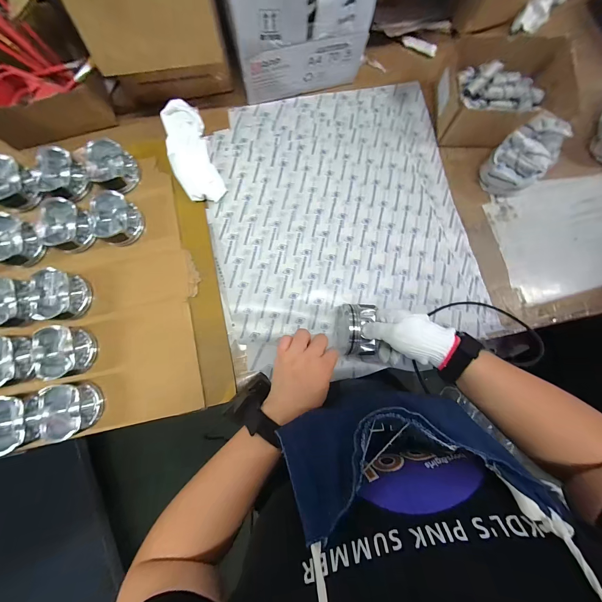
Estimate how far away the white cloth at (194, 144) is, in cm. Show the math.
Edge pixels: (171, 99), (207, 201)
True size: about 19.9 cm
Size in the image = sqrt((207 - 171)^2 + (201 - 99)^2) = 108 px
Focal length: about 270 px
Depth = focal length * true size / size in the image = 270 * 19.9 / 108 = 49.8 cm
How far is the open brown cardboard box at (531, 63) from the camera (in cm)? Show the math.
Edge pixels: (436, 92), (578, 92)
True size: about 26.8 cm
Size in the image = 578 - 436 = 142 px
Depth = focal length * true size / size in the image = 270 * 26.8 / 142 = 51.0 cm
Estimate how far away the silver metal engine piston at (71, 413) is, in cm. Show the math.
Edge pixels: (41, 413), (103, 413)
True size: about 9.8 cm
Size in the image = 103 - 41 = 62 px
Depth = focal length * true size / size in the image = 270 * 9.8 / 62 = 42.7 cm
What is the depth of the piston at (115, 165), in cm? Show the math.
Edge pixels: (84, 165), (138, 165)
True size: about 9.8 cm
Size in the image = 138 - 84 = 54 px
Depth = focal length * true size / size in the image = 270 * 9.8 / 54 = 49.0 cm
